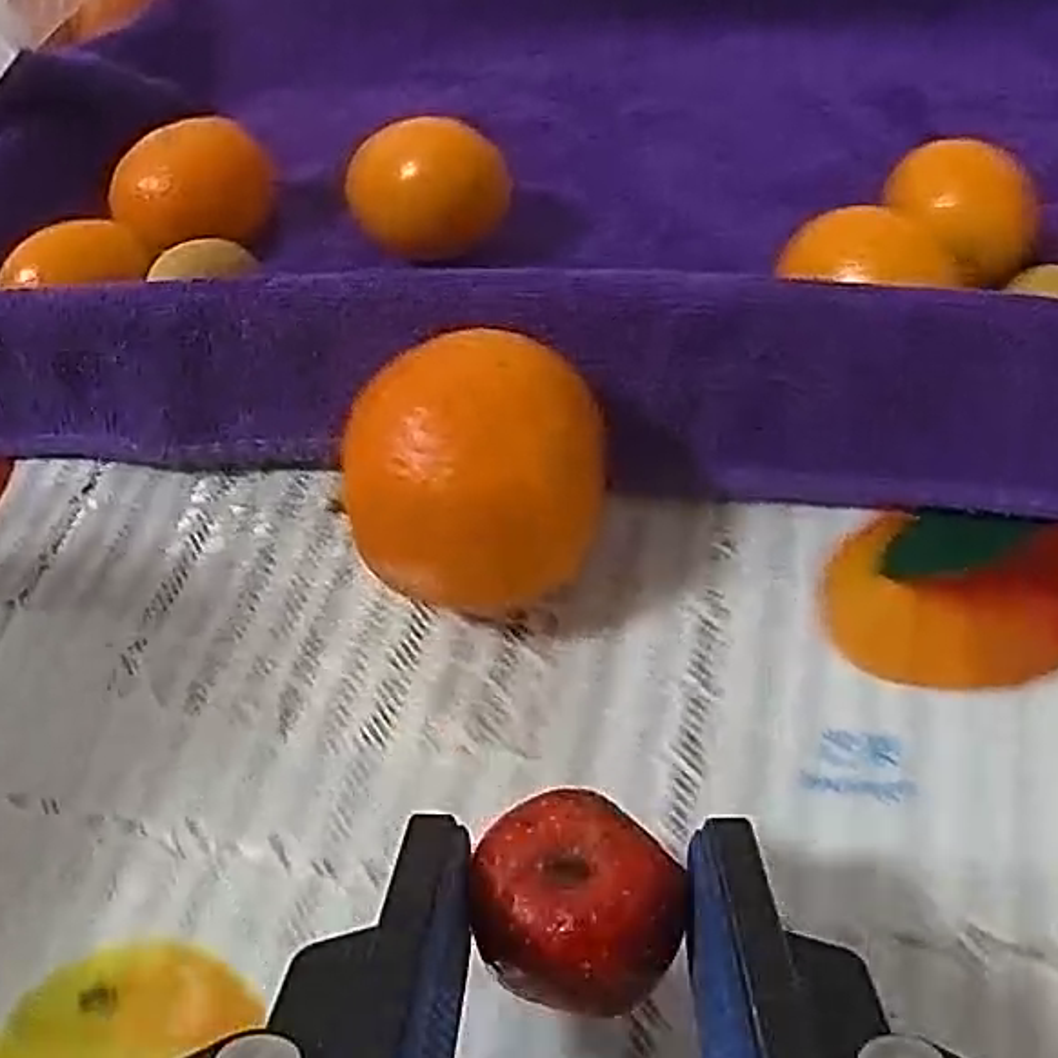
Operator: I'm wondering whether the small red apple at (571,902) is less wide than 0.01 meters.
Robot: No
